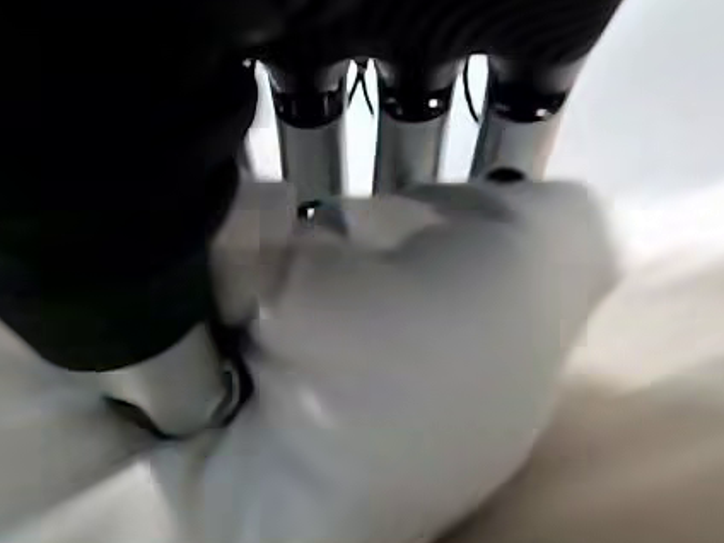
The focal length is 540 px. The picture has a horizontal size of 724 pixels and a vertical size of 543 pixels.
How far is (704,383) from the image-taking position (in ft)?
0.522

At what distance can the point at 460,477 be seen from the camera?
0.100 m

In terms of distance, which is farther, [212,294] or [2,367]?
[2,367]

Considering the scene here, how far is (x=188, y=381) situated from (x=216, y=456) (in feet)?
0.063

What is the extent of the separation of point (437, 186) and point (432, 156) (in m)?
0.026

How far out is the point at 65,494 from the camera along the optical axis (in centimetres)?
10.7

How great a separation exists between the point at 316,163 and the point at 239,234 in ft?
0.141

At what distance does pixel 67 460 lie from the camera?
0.361ft

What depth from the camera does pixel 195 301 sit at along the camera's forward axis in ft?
0.270

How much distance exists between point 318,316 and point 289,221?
1.9 cm

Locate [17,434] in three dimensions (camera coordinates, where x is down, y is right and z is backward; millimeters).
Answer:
(36, -75, -113)

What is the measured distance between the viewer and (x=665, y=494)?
0.137m

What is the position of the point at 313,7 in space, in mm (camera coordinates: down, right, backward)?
(-29, -6, -63)

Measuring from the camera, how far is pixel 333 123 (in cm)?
12.2

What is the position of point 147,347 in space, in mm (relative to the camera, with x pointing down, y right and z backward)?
(12, -33, -82)

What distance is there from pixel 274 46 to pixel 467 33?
0.029 metres

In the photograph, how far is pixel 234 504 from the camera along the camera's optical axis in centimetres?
9.4

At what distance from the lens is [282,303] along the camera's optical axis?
0.091 metres

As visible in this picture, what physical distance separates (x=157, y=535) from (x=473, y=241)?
3.10 inches

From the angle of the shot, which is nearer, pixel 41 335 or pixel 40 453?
pixel 41 335

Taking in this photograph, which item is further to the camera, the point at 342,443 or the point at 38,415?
the point at 38,415
